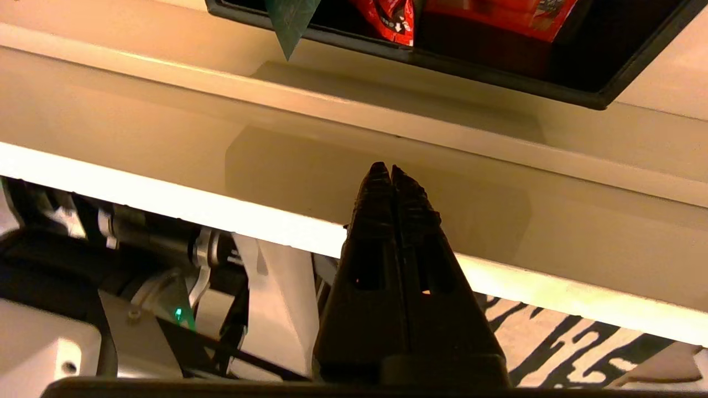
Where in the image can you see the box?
(497, 72)

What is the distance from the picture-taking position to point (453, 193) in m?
0.153
